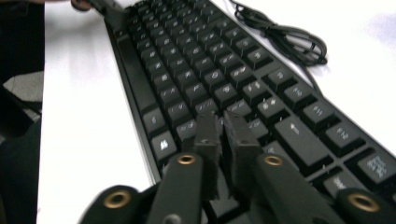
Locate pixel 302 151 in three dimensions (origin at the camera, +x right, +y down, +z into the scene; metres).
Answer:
(0.060, 0.023, 0.117)

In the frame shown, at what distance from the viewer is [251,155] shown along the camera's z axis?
0.246 feet

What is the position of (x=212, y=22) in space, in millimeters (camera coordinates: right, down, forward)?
(16, -96, 215)

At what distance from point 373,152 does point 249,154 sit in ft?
0.281

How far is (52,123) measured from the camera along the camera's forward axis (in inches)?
7.90

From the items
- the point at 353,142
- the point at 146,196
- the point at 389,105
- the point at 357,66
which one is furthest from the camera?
the point at 357,66

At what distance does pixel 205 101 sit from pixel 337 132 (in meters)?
0.089

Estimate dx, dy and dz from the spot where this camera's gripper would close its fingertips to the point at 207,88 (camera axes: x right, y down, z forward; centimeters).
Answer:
(-0.1, -2.6, 5.2)

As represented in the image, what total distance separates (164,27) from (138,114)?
12.0 centimetres

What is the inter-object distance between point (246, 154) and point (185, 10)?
0.691ft

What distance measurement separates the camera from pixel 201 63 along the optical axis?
6.99 inches

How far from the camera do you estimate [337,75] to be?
0.549 ft

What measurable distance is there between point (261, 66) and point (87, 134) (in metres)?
0.164

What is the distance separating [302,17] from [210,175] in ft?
0.732

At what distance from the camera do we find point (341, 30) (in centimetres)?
19.9

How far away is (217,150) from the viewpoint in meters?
0.076

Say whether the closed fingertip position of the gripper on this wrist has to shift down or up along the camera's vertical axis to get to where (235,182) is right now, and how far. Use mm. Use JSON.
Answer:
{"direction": "down", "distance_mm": 21}

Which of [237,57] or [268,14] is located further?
[268,14]

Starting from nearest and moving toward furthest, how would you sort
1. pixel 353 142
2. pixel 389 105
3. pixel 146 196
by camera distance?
pixel 146 196, pixel 353 142, pixel 389 105

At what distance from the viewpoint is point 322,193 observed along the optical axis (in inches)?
4.16

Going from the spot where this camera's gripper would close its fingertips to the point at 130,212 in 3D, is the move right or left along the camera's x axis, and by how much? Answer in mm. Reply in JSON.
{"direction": "left", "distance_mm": 27}

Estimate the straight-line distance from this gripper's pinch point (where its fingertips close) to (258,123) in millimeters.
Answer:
38

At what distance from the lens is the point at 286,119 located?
0.131 m

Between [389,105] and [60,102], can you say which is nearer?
[389,105]

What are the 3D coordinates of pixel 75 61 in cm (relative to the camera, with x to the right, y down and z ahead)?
(-15.5, -6.4, 25.5)

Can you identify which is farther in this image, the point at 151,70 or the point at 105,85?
the point at 105,85

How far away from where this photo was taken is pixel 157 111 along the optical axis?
0.159 m
